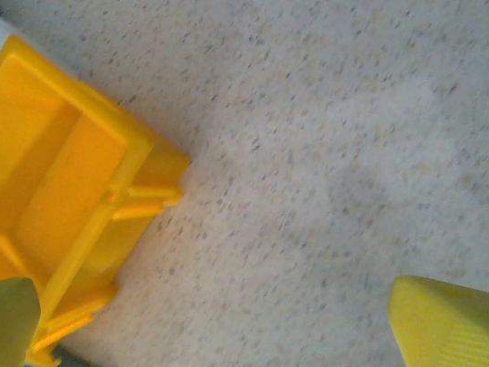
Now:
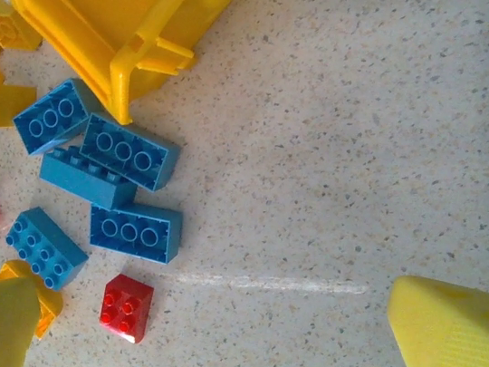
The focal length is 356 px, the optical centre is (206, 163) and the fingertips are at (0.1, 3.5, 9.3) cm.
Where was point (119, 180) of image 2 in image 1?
out of view
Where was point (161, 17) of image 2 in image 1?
[49, 305]
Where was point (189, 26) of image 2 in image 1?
[91, 283]
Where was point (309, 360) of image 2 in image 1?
out of view
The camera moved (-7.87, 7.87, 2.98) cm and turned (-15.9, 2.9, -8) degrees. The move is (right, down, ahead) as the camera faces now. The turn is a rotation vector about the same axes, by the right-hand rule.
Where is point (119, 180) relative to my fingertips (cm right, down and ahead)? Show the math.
In image 1: out of view, so can't triangulate
Estimated depth ≈ 24.5 cm
Right of the camera = (x - centre x) × depth / focal length = (119 - 206) × 24.5 / 356 = -6.0 cm
Down from the camera = (y - centre y) × depth / focal length = (180 - 163) × 24.5 / 356 = 1.2 cm
Offset = (right, down, depth) - fingertips = (-6.0, 1.2, 24.5) - (0.1, 3.5, 9.3) = (-6.1, -2.3, 15.2) cm
If I closed now, would that point be between the fingertips? no
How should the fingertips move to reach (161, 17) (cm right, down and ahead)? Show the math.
In image 1: (49, 305)
Lens distortion: small
With the camera's turn undone = (49, 305) rotated by (15.9, -2.9, 8) degrees = (26, 179)
Parallax in y = 179 - 17 = 162 px
Pixels from centre = 179 - 163 = 16 px
Depth = (focal length × move down - pixels from centre × move ahead) / parallax = (356 × 7.87 - 16 × 2.98) / 162 = (2801.72 - 47.68) / 162 = 2754.04 / 162 = 17.0 cm
Right of the camera = (x - centre x) × depth / focal length = (161 - 206) × 17.0 / 356 = -2.1 cm
Down from the camera = (y - centre y) × depth / focal length = (17 - 163) × 17.0 / 356 = -7.0 cm
Offset = (right, down, depth) - fingertips = (-2.1, -7.0, 17.0) - (0.1, 3.5, 9.3) = (-2.2, -10.5, 7.7) cm
If I closed now, would that point be between the fingertips? no
